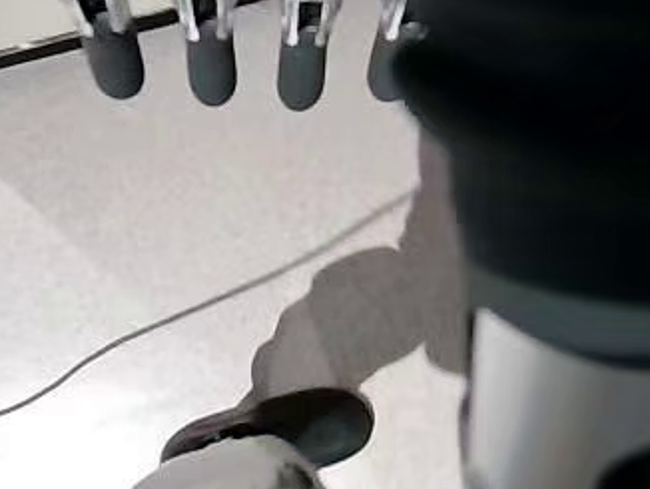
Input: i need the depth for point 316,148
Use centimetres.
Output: 62 centimetres
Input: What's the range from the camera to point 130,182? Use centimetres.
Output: 60 centimetres
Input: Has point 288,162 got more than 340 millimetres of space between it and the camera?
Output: yes
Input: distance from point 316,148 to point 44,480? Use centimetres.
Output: 40 centimetres
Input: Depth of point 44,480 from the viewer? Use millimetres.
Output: 511 millimetres
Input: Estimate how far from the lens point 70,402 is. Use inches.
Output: 21 inches
